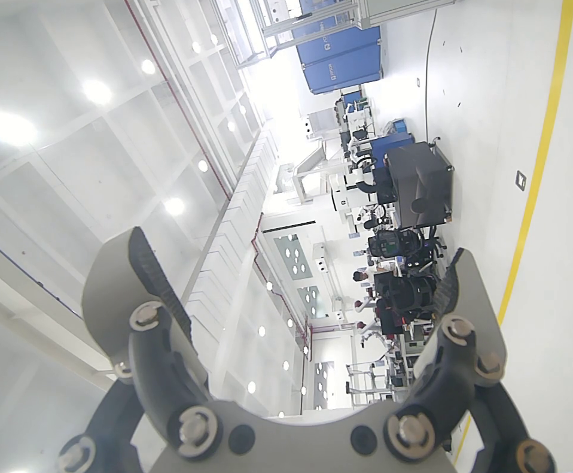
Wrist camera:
Query: For this image, determine the depth of point column 173, row 101.
Result: Close to 5.5 metres.
Query: the camera and point column 82, row 216 more than 7 metres apart? (Y/N)
Result: N
Query: Point column 322, row 187 or point column 106, row 226: which one is farther away from the camera?
Result: The more distant is point column 322, row 187.
Query: Could you check if point column 368, row 8 is closer to the camera than 4 metres? (Y/N)
Result: Y
Query: What is the depth value of point column 546, row 239?
Result: It's roughly 1.4 metres from the lens.
Query: How far would I have to move to get from point column 546, row 239 to point column 8, row 428 in a straight line?
Result: I'd say 4.9 metres.
